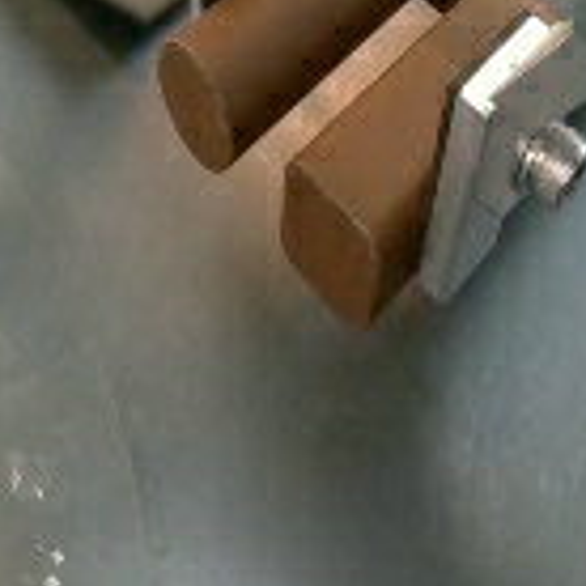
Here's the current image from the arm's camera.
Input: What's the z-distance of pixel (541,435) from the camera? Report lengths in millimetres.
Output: 159
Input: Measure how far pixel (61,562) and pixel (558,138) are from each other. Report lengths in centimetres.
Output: 12.5
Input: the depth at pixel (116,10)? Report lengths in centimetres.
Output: 23.4
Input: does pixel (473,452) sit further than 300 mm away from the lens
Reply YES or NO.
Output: NO.
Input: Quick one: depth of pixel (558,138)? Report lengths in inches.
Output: 4.2
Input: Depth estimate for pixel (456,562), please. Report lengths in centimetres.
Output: 14.8
